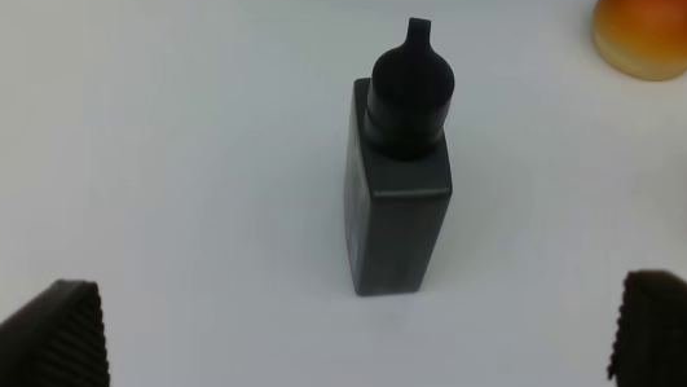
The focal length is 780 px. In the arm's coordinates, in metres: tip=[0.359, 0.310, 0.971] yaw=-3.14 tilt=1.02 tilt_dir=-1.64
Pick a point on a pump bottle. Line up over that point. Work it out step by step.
Pump bottle: at (399, 170)
Going straight down, the gripper lands: below the image
Gap right in the image ≈ 0.035 m
Gap up in the image ≈ 0.101 m
Image right, in the arm's axes = (cos(yaw), sin(yaw)) = (cos(-3.14), sin(-3.14)) = (-1.000, -0.002)
Image up, in the arm's axes = (-sin(yaw), cos(yaw)) = (0.002, -1.000)
Move = gap right × image right + gap up × image up = 0.035 × (-1.000, -0.002) + 0.101 × (0.002, -1.000) = (-0.035, -0.101) m
New position = tip + move = (0.359, 0.310) + (-0.035, -0.101) = (0.324, 0.209) m
Length of the move = √((-0.035)² + (-0.101)²) = 0.107 m
Lined up before the move (within 0.02 m)? 0.107 ≥ 0.02, so no
